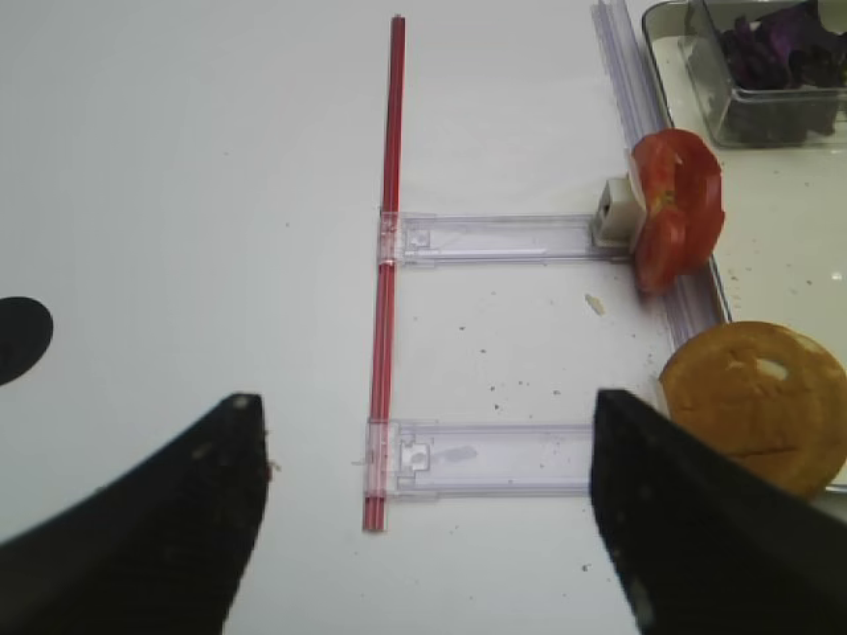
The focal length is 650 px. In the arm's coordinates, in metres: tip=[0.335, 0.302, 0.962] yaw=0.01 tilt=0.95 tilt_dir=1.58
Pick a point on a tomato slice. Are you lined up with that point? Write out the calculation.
Tomato slice: at (678, 168)
Going straight down, the gripper lands at: (425, 598)
Gap right in the image ≈ 0.141 m
Gap up in the image ≈ 0.205 m
Image right, in the arm's axes = (cos(yaw), sin(yaw)) = (cos(0.01), sin(0.01)) = (1.000, 0.010)
Image up, in the arm's axes = (-sin(yaw), cos(yaw)) = (-0.010, 1.000)
Move = gap right · image right + gap up · image up = 0.141 · (1.000, 0.010) + 0.205 · (-0.010, 1.000) = (0.139, 0.206) m
Goal = tip + move = (0.335, 0.302) + (0.139, 0.206) = (0.474, 0.508) m
Distance to move = √(0.139² + 0.206²) = 0.249 m
Lined up (within 0.02 m)? 0.249 ≥ 0.02, so no
